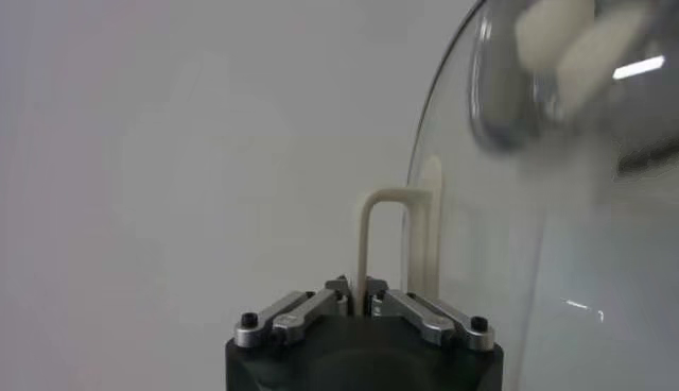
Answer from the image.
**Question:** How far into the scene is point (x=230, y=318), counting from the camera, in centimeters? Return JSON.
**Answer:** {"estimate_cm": 56.6}

